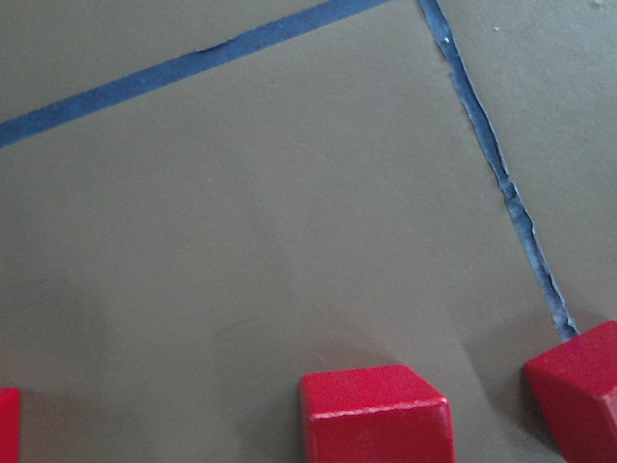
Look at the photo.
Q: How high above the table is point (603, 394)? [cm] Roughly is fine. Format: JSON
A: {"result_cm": 5}
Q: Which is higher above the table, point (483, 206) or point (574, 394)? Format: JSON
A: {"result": "point (574, 394)"}
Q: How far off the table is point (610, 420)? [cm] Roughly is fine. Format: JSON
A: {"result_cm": 5}
